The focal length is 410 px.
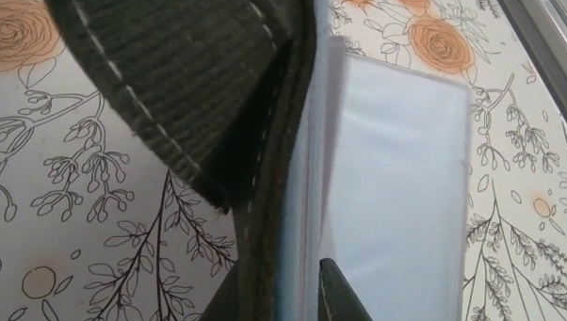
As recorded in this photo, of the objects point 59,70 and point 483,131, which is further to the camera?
point 483,131

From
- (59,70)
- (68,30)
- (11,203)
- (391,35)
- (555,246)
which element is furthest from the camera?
(391,35)

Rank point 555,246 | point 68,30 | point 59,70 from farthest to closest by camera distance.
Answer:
1. point 555,246
2. point 59,70
3. point 68,30

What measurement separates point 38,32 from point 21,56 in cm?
1.3

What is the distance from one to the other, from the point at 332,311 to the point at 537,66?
9.30 inches

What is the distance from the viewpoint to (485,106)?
8.17 inches

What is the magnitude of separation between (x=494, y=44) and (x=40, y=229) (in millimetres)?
241

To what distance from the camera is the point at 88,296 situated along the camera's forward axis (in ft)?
0.399

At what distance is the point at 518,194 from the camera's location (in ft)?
0.618

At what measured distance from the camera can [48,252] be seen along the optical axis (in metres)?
0.123

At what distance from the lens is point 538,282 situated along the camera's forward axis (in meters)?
0.170

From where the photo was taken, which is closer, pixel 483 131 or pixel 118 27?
pixel 118 27

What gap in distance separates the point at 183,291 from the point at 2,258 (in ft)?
0.175

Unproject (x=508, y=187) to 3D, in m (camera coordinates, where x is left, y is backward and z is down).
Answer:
(-0.103, -0.188, 0.012)

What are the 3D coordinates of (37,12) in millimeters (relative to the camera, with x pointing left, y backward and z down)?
(98, -156, -59)

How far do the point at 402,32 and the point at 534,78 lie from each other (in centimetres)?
8.4

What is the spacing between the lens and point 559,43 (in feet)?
0.825

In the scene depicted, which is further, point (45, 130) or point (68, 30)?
point (45, 130)

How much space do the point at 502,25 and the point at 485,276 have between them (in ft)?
0.525

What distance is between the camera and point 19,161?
0.132 meters

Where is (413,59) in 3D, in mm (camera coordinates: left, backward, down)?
(-67, -208, -52)

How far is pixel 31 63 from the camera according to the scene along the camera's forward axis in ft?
0.481

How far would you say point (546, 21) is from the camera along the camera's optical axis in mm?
259
